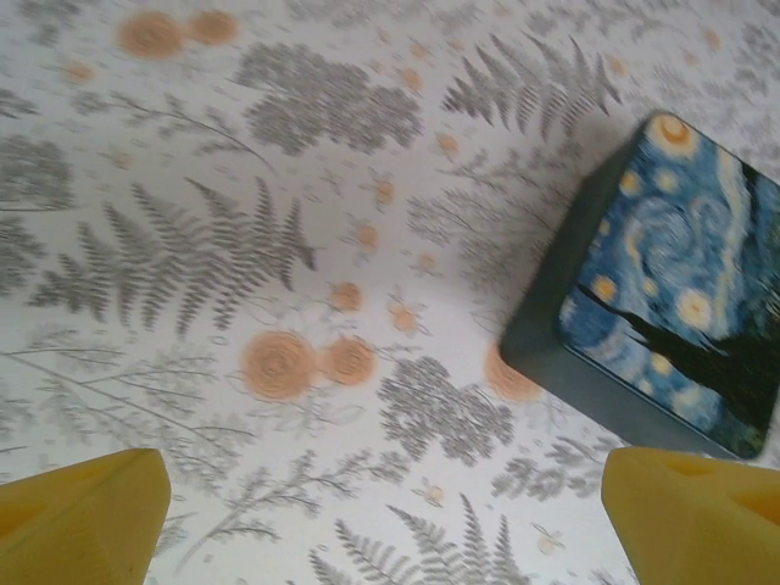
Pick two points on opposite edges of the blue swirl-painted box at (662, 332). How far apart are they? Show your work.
Physical span ≈ 18.2 cm
Opposite edges: (613, 429), (749, 166)
Span in the image = √((749 - 613)² + (429 - 166)²) = 296 px
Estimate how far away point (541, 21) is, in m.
0.393
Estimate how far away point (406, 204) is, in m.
0.320
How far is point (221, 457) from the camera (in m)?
0.255
